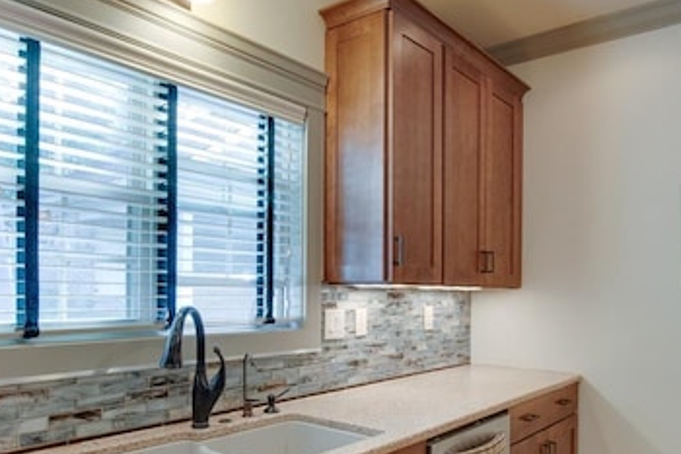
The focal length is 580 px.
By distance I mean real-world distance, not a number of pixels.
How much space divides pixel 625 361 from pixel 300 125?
1.98m

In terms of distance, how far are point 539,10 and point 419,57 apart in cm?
94

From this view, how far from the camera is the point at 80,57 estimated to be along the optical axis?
5.83 ft

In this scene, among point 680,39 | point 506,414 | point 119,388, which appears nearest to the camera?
point 119,388

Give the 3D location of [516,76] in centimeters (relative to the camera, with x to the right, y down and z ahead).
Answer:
(97, -80, 330)

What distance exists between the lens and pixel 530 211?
3.25m

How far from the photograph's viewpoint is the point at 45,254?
5.40 ft

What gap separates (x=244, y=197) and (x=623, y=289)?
1967mm

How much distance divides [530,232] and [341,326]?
1352 mm

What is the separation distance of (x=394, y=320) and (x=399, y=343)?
129mm

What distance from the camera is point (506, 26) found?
126 inches

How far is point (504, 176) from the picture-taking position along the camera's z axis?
10.2 ft

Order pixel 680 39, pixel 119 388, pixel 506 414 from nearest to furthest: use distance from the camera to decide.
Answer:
pixel 119 388 → pixel 506 414 → pixel 680 39

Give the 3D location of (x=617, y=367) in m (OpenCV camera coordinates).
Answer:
(1.42, 0.72, 2.86)

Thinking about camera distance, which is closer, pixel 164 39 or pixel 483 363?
pixel 164 39

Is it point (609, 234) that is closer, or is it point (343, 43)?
point (343, 43)

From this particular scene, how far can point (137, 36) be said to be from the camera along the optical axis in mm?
1871

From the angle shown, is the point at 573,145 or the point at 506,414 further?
the point at 573,145

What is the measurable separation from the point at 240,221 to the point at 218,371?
23.3 inches

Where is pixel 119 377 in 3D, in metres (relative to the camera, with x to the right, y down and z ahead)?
(-0.66, 0.45, 1.70)

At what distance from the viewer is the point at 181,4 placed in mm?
1987

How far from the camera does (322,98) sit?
8.17 feet

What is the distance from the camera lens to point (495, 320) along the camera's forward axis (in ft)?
10.9
